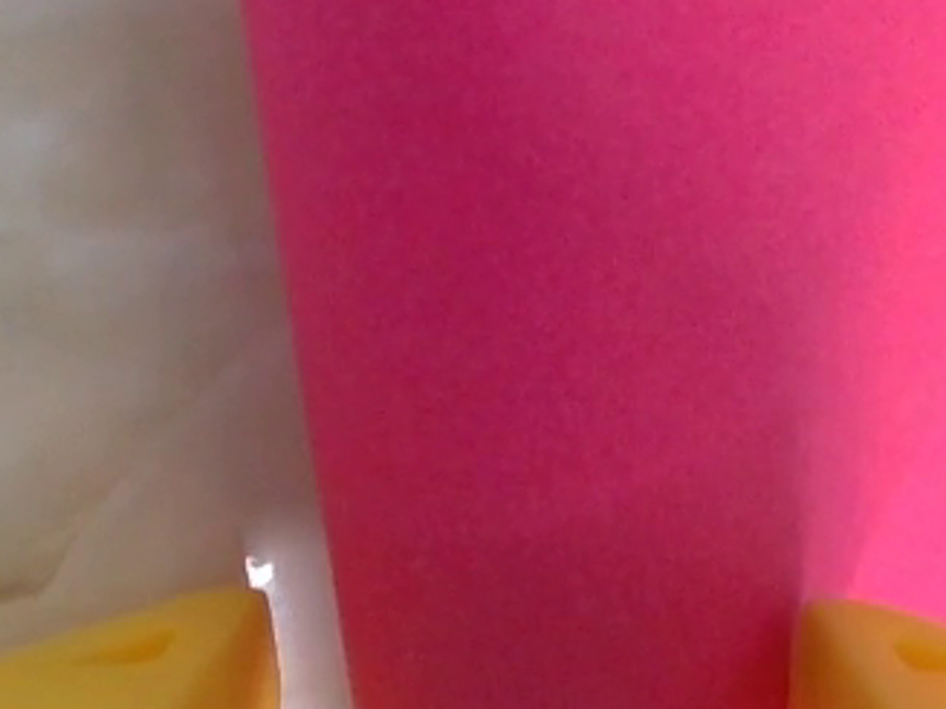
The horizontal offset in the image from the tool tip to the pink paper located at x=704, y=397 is 13 mm right.
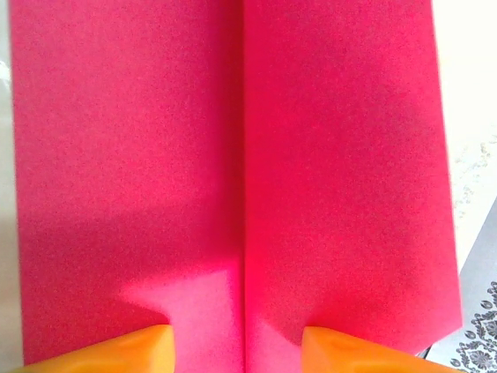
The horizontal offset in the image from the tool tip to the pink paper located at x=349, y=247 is 29 mm right.
